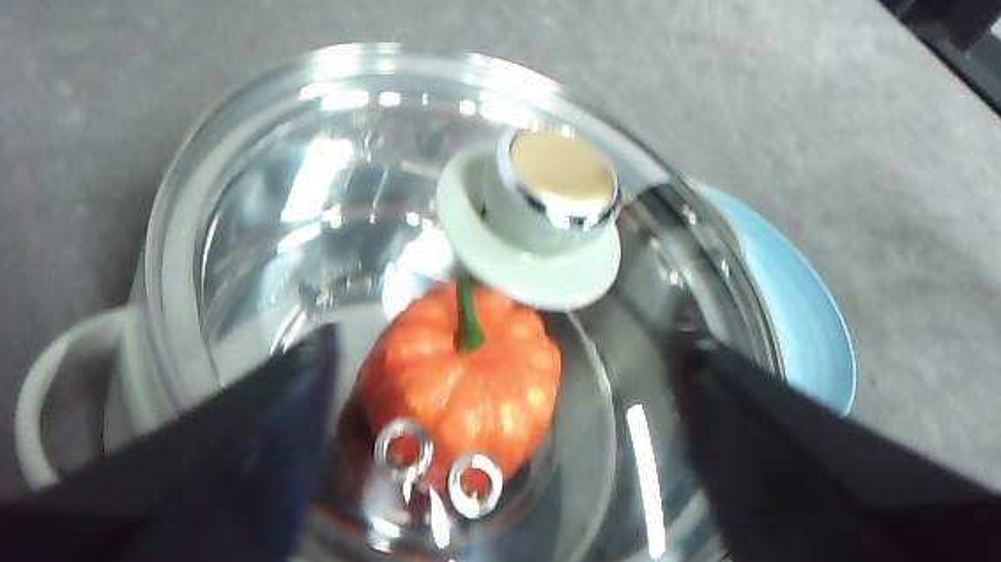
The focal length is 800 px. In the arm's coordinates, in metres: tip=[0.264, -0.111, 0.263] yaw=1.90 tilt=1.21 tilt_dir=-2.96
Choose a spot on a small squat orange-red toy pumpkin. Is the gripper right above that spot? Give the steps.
Small squat orange-red toy pumpkin: at (462, 375)
Spot straight below the gripper: below the picture
Error right in the picture ≈ 0.036 m
Error up in the picture ≈ 0.096 m
Picture right, in the arm's axes = (cos(yaw), sin(yaw)) = (cos(1.90), sin(1.90)) = (-0.323, 0.946)
Picture up, in the arm's axes = (-sin(yaw), cos(yaw)) = (-0.946, -0.323)
Move = error right × picture right + error up × picture up = 0.036 × (-0.323, 0.946) + 0.096 × (-0.946, -0.323) = (-0.102, 0.003) m
Goal = tip + move = (0.264, -0.111) + (-0.102, 0.003) = (0.162, -0.108) m
Distance to move = √((-0.102)² + 0.003²) = 0.102 m
Lined up (within 0.02 m)? 0.102 ≥ 0.02, so no
